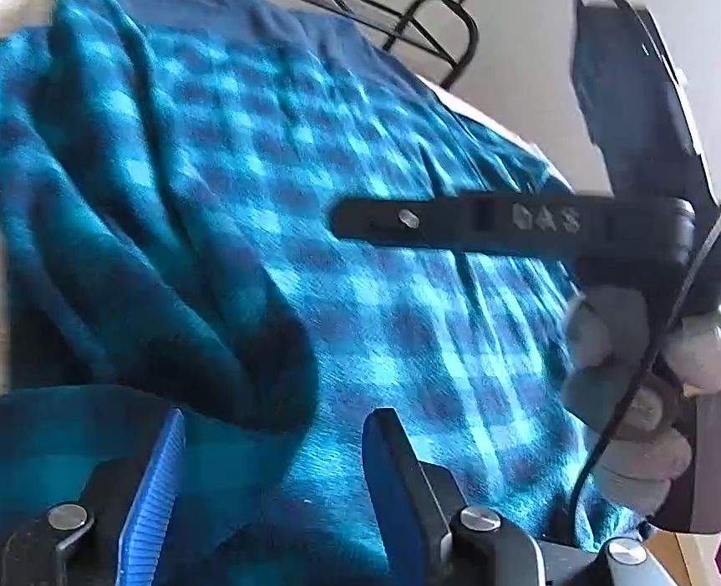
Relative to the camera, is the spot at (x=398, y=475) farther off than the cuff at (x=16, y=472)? No
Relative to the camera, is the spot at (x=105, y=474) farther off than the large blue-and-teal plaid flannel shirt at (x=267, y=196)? No
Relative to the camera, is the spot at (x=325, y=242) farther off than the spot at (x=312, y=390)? Yes
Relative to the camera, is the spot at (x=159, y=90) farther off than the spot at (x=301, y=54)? No
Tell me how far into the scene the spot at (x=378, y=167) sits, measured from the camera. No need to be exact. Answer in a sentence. The camera is separated from the spot at (x=378, y=167) by 42cm.
